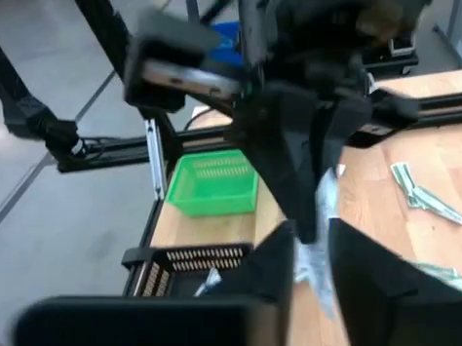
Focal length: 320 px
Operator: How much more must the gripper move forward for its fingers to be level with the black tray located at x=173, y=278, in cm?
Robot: Estimated 29.8 cm.
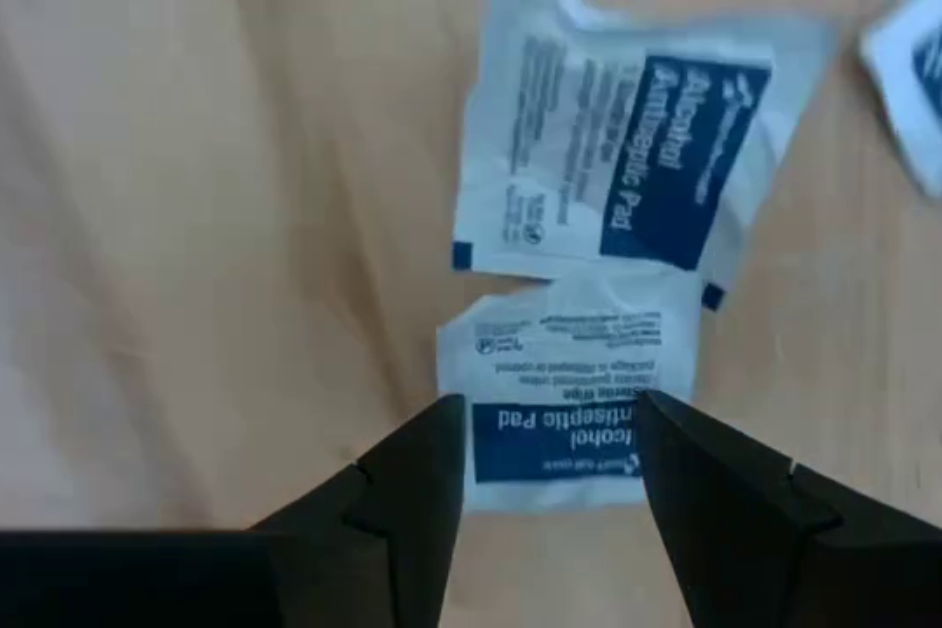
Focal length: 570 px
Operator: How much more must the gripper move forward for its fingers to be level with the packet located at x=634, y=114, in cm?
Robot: Estimated 0.6 cm.
